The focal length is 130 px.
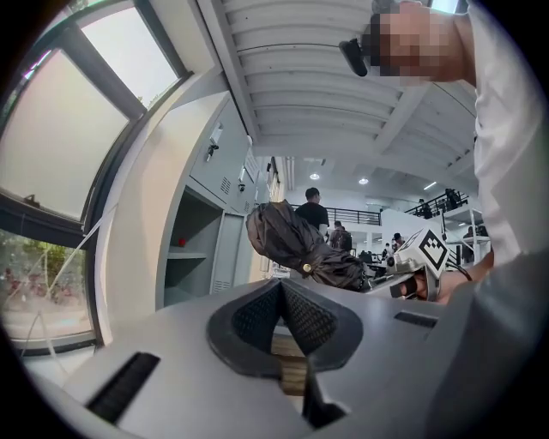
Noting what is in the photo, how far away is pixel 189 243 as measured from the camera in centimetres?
59.3

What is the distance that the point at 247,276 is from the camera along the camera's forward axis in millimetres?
558

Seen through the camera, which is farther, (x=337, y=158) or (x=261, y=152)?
(x=261, y=152)

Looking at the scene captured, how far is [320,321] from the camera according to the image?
62 mm

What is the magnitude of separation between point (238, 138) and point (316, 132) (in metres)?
1.68

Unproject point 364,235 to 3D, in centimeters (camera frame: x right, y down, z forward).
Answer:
(432.1, 86.8, 559.5)

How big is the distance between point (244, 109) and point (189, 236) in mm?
1655

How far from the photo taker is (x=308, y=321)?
72mm

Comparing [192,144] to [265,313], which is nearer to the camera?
[265,313]

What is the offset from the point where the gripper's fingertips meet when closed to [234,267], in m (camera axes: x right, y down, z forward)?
(-0.197, 0.174, 0.449)

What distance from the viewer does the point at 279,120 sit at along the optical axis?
1.68m

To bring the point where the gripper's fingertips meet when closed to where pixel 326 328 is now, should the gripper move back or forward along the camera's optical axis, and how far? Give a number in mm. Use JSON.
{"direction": "back", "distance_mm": 53}

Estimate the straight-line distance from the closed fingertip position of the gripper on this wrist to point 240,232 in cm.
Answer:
52.0

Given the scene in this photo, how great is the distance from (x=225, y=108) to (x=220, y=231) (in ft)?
1.88

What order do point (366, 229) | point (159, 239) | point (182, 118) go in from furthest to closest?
point (366, 229) > point (182, 118) > point (159, 239)

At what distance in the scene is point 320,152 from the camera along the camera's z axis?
1833 millimetres

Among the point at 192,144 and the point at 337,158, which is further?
the point at 337,158

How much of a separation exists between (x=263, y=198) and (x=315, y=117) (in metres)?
1.42

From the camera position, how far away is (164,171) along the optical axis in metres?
0.35

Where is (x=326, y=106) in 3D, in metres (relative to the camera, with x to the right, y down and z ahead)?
(0.663, -1.456, 1.323)

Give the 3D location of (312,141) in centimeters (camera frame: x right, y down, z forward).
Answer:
(58.6, -120.6, 184.5)

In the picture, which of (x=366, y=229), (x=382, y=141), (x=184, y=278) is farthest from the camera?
(x=366, y=229)

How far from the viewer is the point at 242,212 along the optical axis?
0.81 meters

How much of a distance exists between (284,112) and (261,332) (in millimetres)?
2157

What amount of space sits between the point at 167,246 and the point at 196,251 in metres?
0.30

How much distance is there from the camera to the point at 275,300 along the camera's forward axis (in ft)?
0.31

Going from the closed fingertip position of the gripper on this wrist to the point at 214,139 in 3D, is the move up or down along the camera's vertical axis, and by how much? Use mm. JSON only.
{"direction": "up", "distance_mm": 370}
